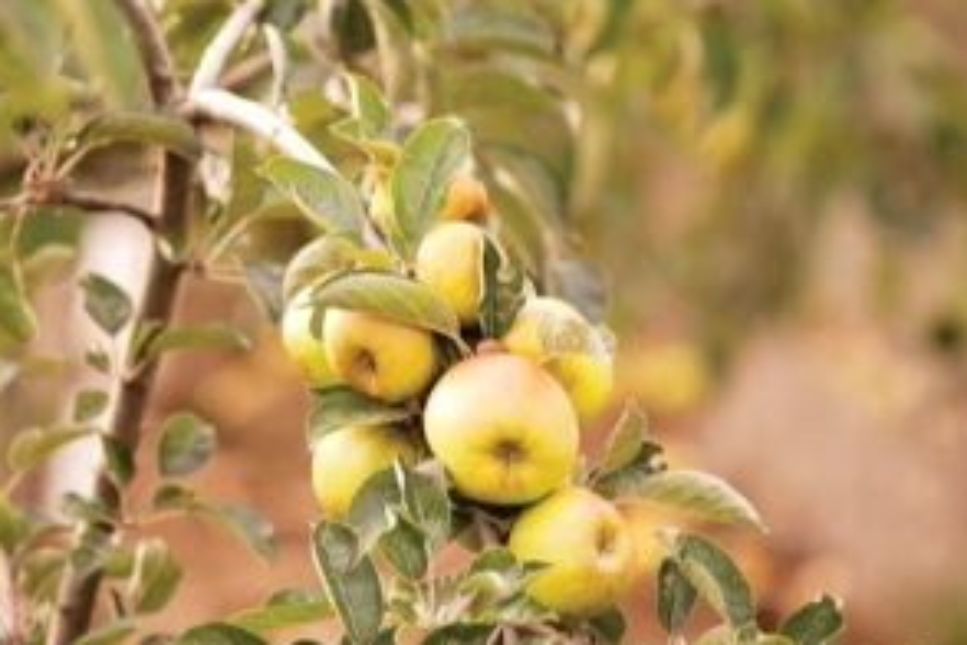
**Question:** Does a 5 in opening suffice to grasp the ripe apple at 501,429 across its width? Reply YES or NO.
**Answer:** YES.

**Question:** What's the camera's distance to the ripe apple at 501,429? A rough figure will do. Answer in a sentence.
**Answer:** The ripe apple at 501,429 sits about 42 in away.

**Question:** Need depth of the cluster of apples at 544,524 from the camera. A rough figure will do. Tell me briefly.
**Answer:** 43 in.

